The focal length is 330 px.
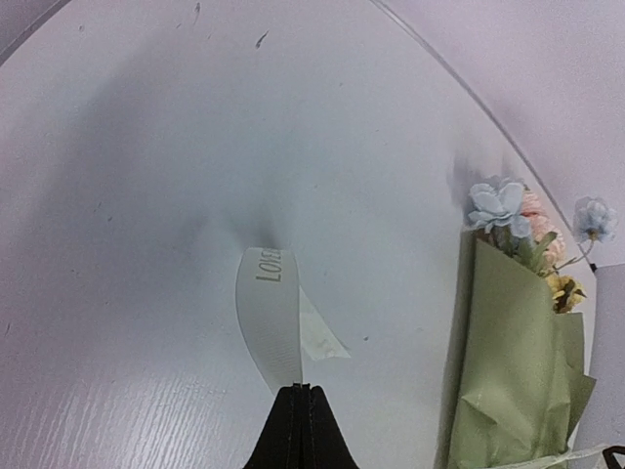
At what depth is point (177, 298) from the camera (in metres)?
0.184

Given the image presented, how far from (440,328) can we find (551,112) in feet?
1.386

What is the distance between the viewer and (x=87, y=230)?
165 mm

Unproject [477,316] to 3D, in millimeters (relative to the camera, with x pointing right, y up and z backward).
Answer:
(168, -85, -286)

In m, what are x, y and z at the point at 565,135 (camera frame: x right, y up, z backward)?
(0.457, 0.163, -0.440)

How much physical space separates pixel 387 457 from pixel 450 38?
525 millimetres

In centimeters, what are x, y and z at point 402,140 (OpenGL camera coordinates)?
(9.4, 8.4, -30.1)

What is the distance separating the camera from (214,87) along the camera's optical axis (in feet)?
0.717

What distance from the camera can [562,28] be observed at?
29.7cm

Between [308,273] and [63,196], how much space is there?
0.167 meters

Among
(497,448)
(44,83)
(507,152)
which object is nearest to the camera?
(44,83)

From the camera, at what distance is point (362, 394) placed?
23.1cm

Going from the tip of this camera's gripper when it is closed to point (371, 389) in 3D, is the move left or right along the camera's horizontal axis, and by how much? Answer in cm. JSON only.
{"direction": "right", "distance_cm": 5.2}

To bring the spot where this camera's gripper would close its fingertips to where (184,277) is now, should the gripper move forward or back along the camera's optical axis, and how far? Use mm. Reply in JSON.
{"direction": "forward", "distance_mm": 95}

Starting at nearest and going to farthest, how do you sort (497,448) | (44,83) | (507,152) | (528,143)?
(44,83) < (497,448) < (507,152) < (528,143)

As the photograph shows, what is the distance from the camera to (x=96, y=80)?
0.178 m

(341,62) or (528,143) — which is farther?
(528,143)

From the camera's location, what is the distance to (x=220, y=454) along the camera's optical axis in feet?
0.572

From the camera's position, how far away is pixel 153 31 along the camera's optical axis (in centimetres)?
20.2

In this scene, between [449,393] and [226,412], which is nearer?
[226,412]

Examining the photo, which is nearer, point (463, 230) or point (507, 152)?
point (463, 230)

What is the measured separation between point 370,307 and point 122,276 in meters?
0.177

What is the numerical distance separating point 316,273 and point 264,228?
4.9 centimetres

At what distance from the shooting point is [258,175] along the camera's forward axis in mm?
224

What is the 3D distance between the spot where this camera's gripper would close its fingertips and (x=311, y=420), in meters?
0.023

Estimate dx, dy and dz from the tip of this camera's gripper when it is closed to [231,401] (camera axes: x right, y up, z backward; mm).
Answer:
(-46, -56, -93)

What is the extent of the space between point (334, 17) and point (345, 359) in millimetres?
320
